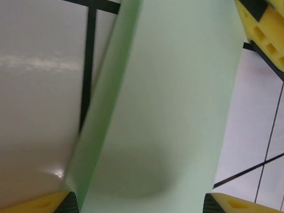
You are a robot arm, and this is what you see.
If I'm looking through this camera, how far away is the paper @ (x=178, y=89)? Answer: 4.9 inches
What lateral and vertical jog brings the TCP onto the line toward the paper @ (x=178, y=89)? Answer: 0.8 inches right, 1.1 inches up
